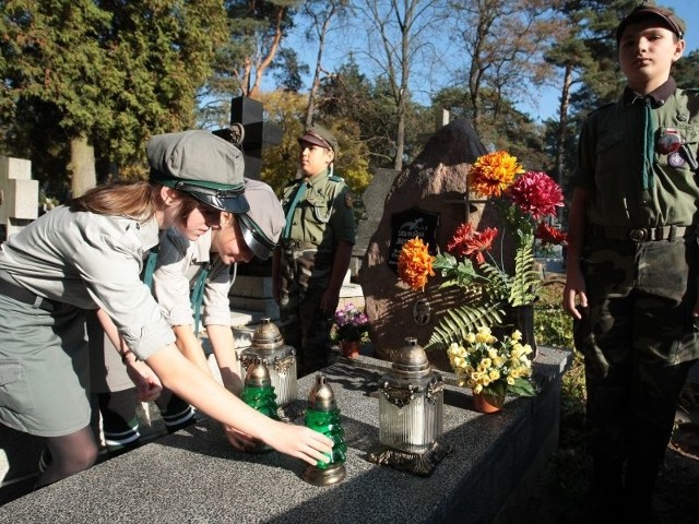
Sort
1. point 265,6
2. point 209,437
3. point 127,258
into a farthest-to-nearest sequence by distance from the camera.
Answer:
point 265,6 → point 209,437 → point 127,258

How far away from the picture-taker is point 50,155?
16031 millimetres

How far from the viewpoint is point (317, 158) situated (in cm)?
384

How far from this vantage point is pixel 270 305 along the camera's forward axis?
6.27m

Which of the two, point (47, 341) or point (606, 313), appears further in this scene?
point (606, 313)

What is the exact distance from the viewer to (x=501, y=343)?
238cm

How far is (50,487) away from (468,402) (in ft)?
5.58

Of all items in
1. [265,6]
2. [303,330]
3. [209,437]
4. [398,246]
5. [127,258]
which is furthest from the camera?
[265,6]

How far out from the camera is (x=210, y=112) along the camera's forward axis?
814 inches

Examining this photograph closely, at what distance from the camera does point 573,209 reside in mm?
2492

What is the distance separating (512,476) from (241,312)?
14.0 feet

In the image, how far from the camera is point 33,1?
12797 mm

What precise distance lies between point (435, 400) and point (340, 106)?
19549 mm

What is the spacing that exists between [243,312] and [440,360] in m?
3.64

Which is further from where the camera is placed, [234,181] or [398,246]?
[398,246]

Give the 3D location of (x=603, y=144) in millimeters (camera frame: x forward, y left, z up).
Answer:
(2285, -1130, 522)

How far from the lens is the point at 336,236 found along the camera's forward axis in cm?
375

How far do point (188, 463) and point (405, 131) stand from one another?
68.3ft

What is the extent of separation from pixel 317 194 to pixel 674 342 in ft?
8.03

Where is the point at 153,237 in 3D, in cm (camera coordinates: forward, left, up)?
(174, 66, 8)

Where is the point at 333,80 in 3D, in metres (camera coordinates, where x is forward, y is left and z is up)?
(21.09, 0.65, 7.47)

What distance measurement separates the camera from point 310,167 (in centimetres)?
385

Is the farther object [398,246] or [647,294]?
[398,246]
